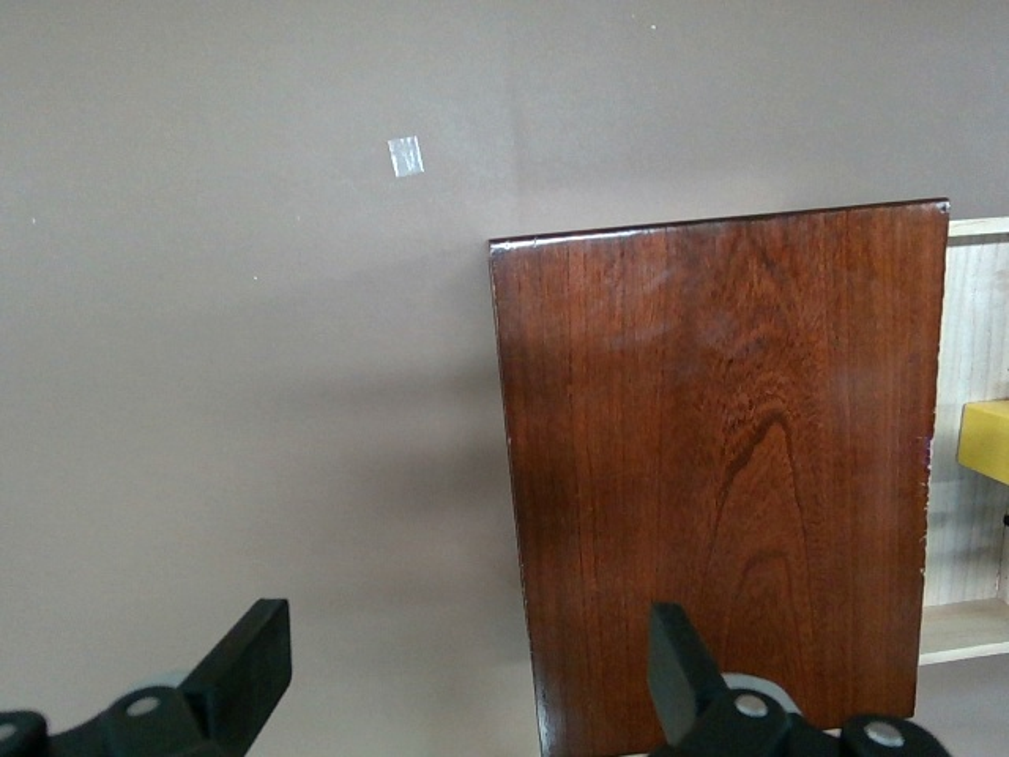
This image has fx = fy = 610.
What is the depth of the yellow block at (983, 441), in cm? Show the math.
Real size: about 5.3 cm
Edges: (983, 402), (983, 473)
Size in pixels = 473 - 402 = 71 px
Distance from the camera = focal length * real size / size in pixels = 610 * 5.3 / 71 = 45.5 cm
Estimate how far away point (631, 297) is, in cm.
33.5
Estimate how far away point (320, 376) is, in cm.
54.7
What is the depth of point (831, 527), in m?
0.37
